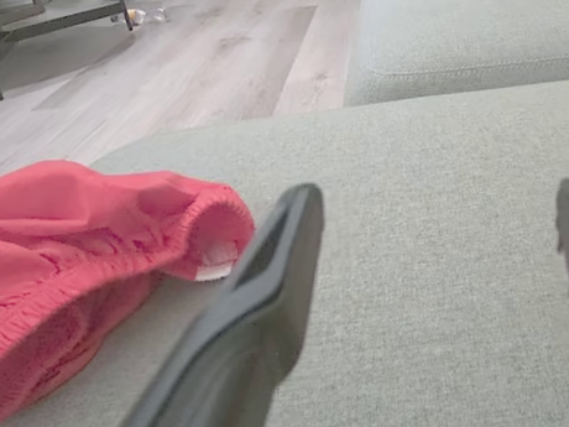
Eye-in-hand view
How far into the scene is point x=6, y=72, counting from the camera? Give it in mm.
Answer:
Around 2293 mm.
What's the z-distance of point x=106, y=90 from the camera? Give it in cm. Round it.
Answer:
Around 193 cm.
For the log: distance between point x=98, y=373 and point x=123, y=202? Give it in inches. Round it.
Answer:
Around 3 in.
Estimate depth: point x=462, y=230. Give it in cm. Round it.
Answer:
Around 34 cm.
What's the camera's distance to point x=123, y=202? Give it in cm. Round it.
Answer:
Around 32 cm.
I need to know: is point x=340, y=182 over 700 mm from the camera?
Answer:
Nope.
